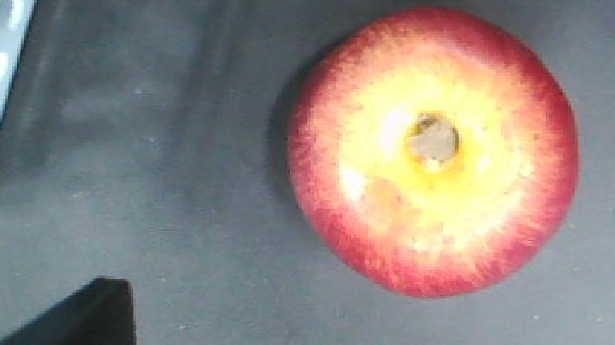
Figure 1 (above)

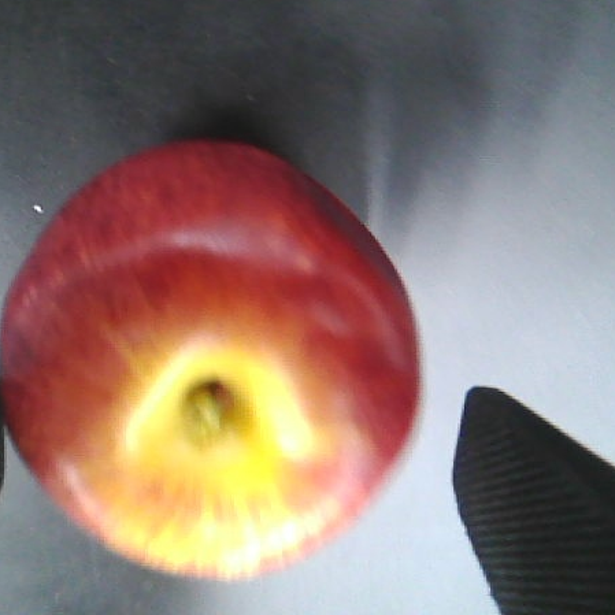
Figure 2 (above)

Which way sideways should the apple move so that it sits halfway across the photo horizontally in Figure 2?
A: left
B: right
B

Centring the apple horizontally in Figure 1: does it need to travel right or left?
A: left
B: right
A

